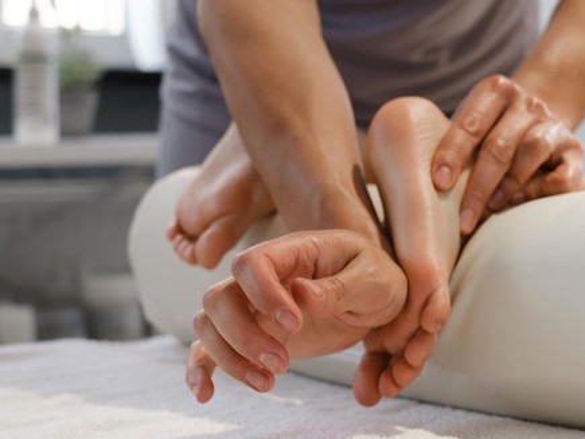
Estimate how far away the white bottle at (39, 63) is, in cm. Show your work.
Edges: (33, 0), (32, 143)
True size ≈ 30.7 cm
Size in pixels = √((33 - 32)² + (143 - 0)²) = 143 px
Focal length ≈ 1160 px
Depth = focal length × true size / size in pixels = 1160 × 30.7 / 143 = 249.0 cm
